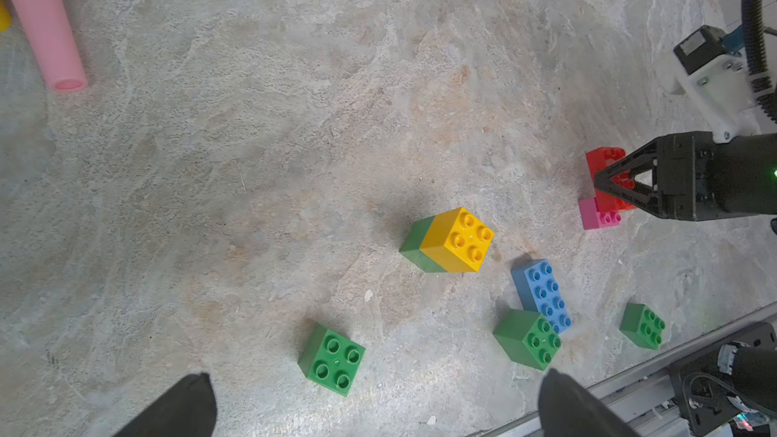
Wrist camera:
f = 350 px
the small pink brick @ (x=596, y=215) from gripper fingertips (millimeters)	364
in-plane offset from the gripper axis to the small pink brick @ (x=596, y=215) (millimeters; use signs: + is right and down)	234, 106
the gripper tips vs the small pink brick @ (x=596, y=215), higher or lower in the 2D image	lower
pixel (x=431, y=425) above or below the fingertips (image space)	below
